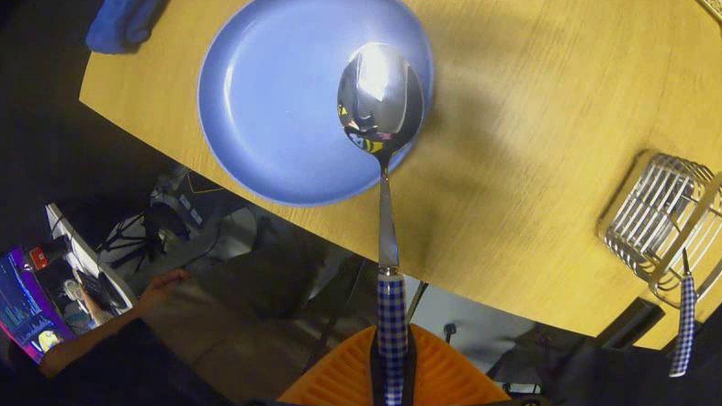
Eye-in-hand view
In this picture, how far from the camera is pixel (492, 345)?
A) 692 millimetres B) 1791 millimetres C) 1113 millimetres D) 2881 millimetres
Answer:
C
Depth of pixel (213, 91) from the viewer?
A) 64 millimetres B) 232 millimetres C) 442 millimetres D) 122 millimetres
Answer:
B
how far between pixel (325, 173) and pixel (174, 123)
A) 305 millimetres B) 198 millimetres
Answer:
B
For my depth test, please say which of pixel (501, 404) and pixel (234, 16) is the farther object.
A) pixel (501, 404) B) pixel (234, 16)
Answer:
B
